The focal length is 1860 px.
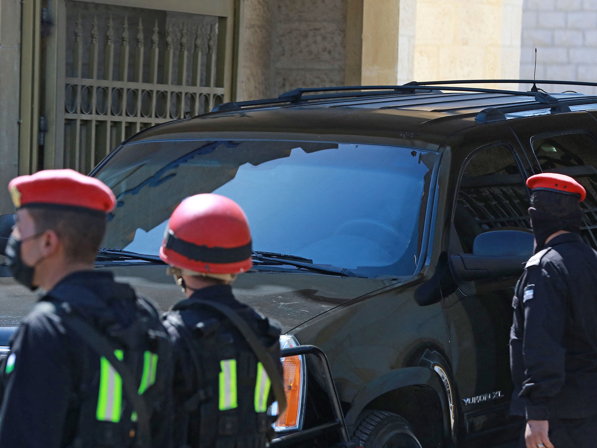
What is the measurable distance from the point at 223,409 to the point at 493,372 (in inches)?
129

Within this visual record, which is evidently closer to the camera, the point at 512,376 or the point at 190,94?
the point at 512,376

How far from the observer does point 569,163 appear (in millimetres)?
8948

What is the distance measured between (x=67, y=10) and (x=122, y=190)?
7386mm

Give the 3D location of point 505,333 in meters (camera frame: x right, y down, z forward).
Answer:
(0.83, 0.44, 7.43)

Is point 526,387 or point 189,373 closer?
point 189,373

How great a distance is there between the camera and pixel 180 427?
4038 mm

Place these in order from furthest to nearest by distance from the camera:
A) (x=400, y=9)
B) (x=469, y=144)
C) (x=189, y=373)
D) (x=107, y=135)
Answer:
(x=400, y=9), (x=107, y=135), (x=469, y=144), (x=189, y=373)

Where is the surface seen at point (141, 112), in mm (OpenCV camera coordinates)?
(-1403, -997, 16656)

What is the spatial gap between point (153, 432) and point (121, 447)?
295mm

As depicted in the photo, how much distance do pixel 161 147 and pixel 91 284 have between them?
17.6 ft

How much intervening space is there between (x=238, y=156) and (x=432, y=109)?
97 centimetres

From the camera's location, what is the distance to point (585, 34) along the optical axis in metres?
43.6

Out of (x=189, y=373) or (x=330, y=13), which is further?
(x=330, y=13)

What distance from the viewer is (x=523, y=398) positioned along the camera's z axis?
6.50 meters

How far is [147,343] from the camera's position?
3.75 meters

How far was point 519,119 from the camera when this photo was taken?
339 inches

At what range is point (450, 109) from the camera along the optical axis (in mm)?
8751

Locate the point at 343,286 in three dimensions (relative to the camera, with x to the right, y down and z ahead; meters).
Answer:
(0.17, 0.23, 6.89)

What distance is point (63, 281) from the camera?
372 cm

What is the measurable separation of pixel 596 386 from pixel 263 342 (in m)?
2.57

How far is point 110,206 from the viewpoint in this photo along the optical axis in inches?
153

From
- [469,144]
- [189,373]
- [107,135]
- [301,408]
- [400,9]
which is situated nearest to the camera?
[189,373]
